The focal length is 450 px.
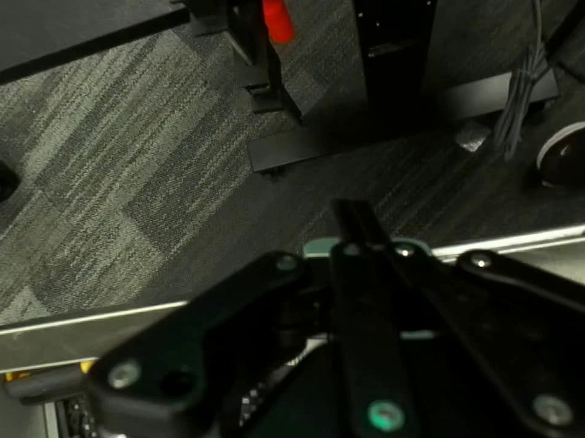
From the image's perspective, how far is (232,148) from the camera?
96.9 cm

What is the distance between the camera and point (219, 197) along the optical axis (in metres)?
0.962

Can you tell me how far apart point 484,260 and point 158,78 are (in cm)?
104.9

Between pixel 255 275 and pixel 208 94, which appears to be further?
pixel 208 94

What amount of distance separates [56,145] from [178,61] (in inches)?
14.71

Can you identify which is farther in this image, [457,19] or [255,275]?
[457,19]

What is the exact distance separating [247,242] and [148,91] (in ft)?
1.439

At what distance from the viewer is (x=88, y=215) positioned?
1046 millimetres

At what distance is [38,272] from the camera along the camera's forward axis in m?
1.066

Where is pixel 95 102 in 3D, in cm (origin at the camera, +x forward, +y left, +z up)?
(108.0, 47.6, 28.3)

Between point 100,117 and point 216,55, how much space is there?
32.2 centimetres

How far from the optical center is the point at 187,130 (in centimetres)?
100.4

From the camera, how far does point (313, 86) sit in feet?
3.022

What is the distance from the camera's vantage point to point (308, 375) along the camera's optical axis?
0.083m

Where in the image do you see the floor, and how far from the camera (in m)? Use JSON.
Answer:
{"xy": [139, 157], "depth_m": 1.029}

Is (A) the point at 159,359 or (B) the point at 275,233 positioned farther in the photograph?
(B) the point at 275,233

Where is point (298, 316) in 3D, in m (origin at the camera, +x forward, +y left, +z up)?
(0.118, -0.002, -0.026)

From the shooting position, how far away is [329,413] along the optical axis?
75 mm
